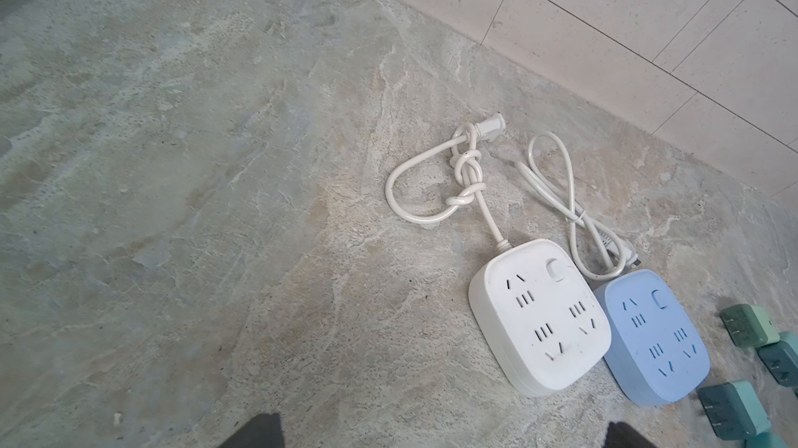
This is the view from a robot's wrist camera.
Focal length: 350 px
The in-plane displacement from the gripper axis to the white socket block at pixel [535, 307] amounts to 7.0 cm to the right and 7.5 cm down.
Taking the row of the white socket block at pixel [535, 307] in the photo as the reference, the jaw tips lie below it.
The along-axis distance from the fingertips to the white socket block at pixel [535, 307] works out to 14.3 cm.
